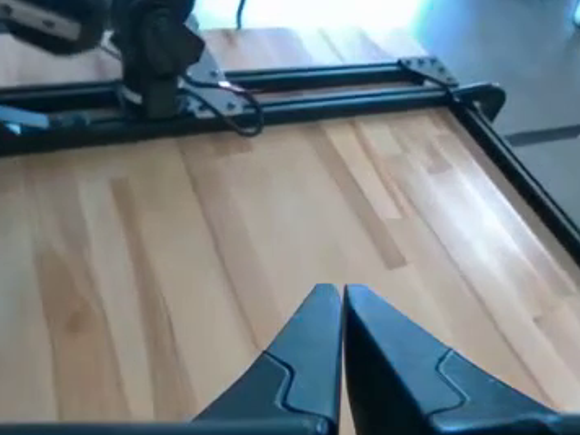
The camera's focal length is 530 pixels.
> In three-dimensional space, how far apart are point (313, 147) and point (546, 39)? Tell me briefly.
Measured point to point, point (313, 147) and point (546, 39) are 278.2cm apart.
> From this vantage point, how far off is point (240, 230)? Tell me briefly.
Point (240, 230) has a depth from the camera of 47.5cm.
> Would you say point (346, 220) sits under 20cm away from the camera?
no
> Please report the distance between the lens and point (313, 147). Tell me briefly.
The camera is separated from point (313, 147) by 56.8cm.
> Looking at this photo, would you say point (168, 370) is nearer to the camera than point (561, 126)?
yes
> I'd like to know the distance between point (240, 230) and point (346, 220). Tell me briefly.
Straight-line distance, point (240, 230) to point (346, 220): 10.4cm.
> Which is nearest the camera out of point (471, 79) and point (546, 39)? Answer in a sentence.
In this photo, of point (471, 79) and point (546, 39), the one closer to the camera is point (471, 79).
